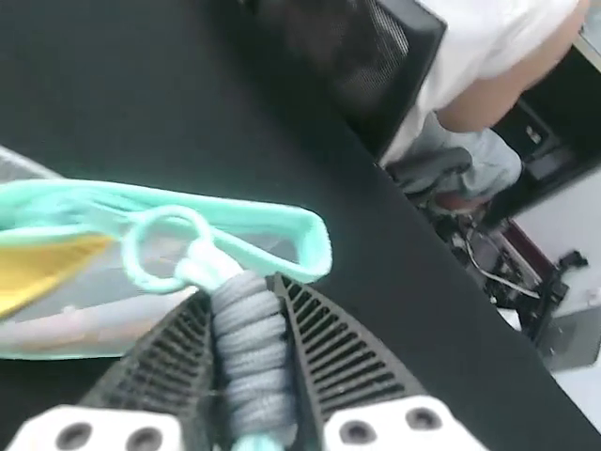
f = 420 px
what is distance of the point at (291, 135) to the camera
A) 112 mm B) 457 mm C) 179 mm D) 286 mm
B
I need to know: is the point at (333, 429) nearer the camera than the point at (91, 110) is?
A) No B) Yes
B
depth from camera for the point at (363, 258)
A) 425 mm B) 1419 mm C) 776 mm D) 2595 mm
A
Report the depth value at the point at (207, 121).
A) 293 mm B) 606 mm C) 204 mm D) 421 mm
D
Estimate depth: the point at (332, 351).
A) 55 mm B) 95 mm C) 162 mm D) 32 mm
B
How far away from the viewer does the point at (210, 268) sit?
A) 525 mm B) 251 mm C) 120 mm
C
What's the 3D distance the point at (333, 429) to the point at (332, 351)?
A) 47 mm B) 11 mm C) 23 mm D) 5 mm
C
